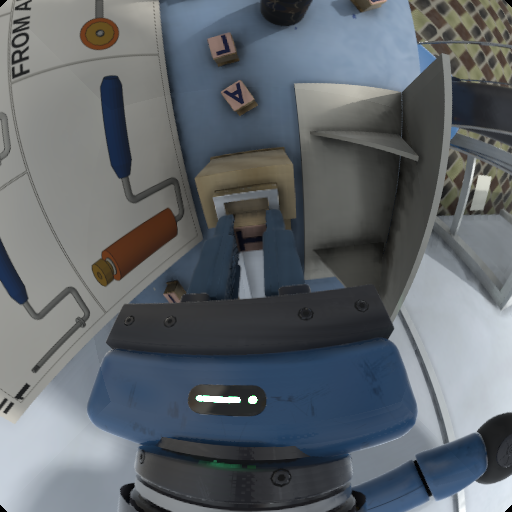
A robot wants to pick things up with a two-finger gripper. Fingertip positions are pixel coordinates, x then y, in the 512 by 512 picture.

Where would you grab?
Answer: [[219, 110], [259, 85]]

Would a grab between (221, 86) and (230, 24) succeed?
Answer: No

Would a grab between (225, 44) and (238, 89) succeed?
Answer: No

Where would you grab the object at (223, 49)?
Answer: [[202, 59], [248, 45]]

